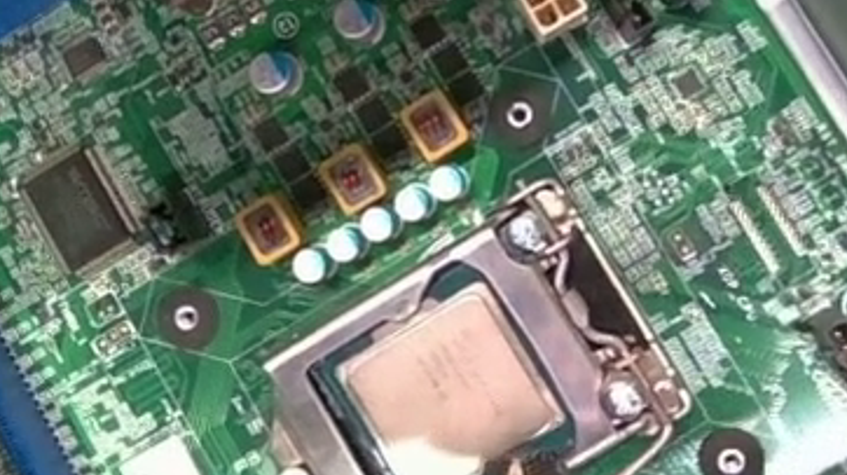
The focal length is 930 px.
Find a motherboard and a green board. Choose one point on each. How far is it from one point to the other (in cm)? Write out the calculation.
Motherboard: at (415, 164), depth ≈ 17.4 cm
Green board: at (703, 160), depth ≈ 17.3 cm
Offset across the image ≈ 5.4 cm
Depth offset = 17.4 − 17.3 = 0.1 cm
Total distance = √(offset across the image² + depth offset²) = √(5.4² + 0.1²) = 5.4 cm
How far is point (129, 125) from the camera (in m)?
0.180
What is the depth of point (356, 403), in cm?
17.0
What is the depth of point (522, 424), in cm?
16.8
